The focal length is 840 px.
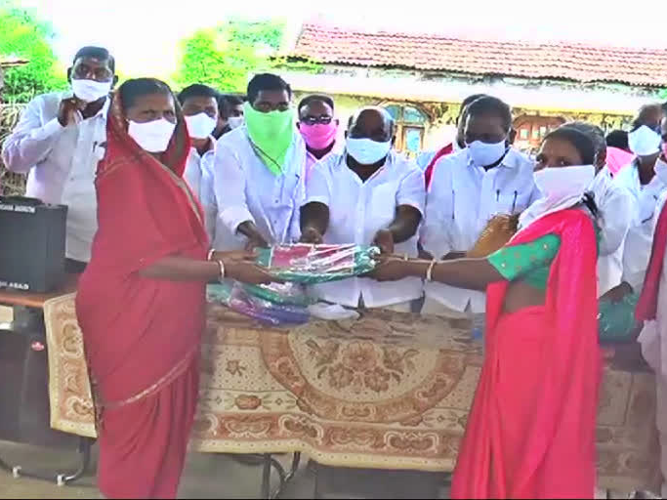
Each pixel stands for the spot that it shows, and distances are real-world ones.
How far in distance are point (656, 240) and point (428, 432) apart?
0.96 m

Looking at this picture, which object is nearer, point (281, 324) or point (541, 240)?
point (541, 240)

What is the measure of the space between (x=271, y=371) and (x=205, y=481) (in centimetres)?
40

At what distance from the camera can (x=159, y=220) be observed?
7.74ft

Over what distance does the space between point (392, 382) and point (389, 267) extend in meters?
0.38

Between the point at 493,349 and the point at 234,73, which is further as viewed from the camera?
the point at 234,73

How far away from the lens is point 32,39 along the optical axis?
286 cm

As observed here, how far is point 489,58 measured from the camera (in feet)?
9.26

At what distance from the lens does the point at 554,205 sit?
226 cm

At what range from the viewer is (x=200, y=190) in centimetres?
281

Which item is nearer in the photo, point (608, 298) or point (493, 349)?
point (493, 349)

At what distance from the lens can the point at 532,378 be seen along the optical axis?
2254 millimetres

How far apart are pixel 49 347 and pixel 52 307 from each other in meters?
0.15

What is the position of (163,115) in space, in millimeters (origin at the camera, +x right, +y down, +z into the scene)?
(-487, -385, 2401)

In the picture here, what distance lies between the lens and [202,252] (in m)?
2.46

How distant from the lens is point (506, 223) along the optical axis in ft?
9.09

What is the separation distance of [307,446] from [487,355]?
30.0 inches

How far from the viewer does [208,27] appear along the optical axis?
277 cm

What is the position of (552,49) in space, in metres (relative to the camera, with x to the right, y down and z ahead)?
(0.74, -0.67, 2.81)

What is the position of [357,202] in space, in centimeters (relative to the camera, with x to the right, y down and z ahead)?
(9, -17, 301)

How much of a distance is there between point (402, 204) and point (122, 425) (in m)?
1.26
